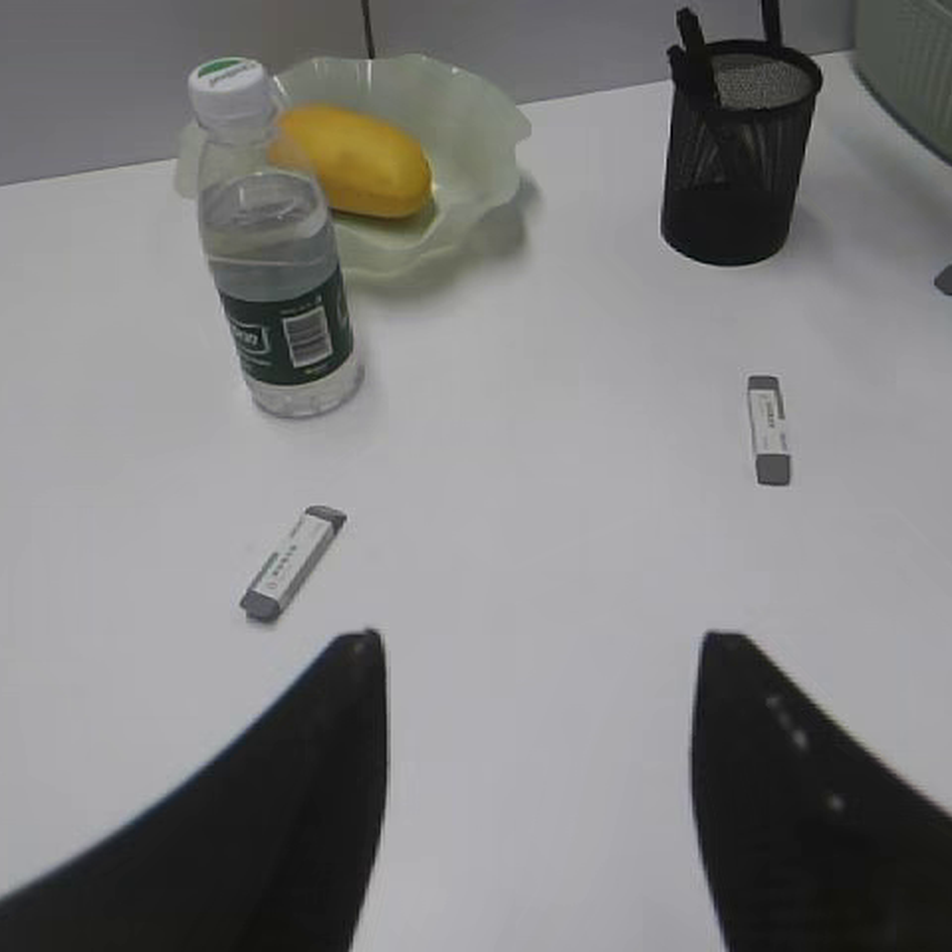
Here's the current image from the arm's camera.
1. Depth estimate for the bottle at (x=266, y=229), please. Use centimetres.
About 42.8 cm.
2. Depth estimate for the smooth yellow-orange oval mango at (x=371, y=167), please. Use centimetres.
About 58.6 cm.
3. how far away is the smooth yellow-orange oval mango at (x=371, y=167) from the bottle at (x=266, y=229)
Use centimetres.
They're about 17.5 cm apart.
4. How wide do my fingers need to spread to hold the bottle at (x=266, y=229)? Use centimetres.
Around 5.7 cm, I'd say.
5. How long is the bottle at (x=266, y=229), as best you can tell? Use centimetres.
Estimated 17.3 cm.
